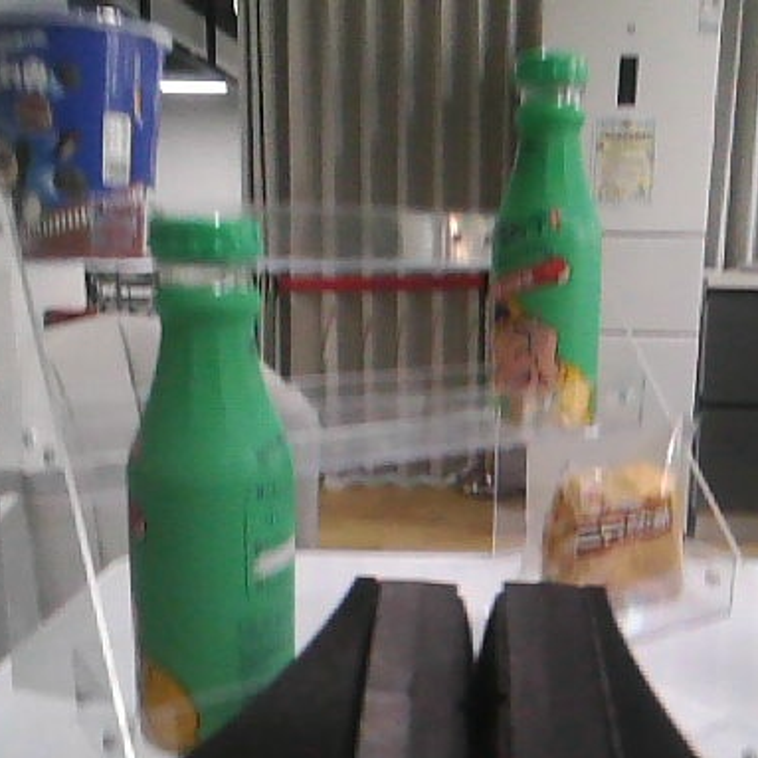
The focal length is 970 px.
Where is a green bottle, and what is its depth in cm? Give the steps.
Pixel: (208, 466)
Opposite edges: (129, 483), (293, 483)
Apparent size = 293 − 129 = 164 px
Physical size ≈ 6.3 cm
Depth = focal length × physical size ÷ apparent size = 970 × 6.3 ÷ 164 = 37.3 cm
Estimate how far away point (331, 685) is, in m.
0.091
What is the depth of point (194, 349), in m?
0.372
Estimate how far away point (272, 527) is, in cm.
38.7
